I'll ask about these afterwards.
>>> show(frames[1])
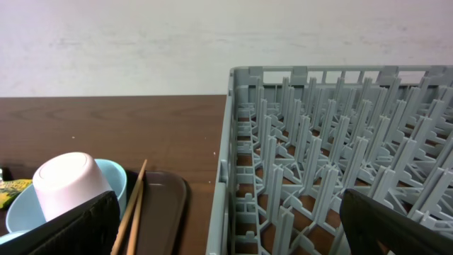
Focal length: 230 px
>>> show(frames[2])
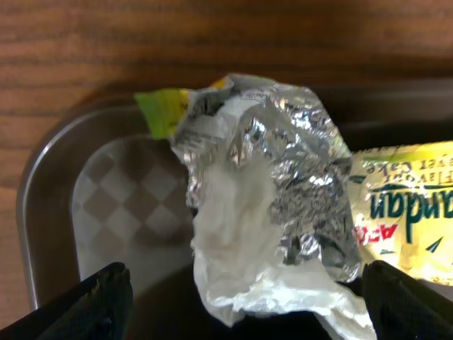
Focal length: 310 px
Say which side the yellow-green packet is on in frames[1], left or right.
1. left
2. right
1.
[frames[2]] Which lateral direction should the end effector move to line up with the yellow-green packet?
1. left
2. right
2.
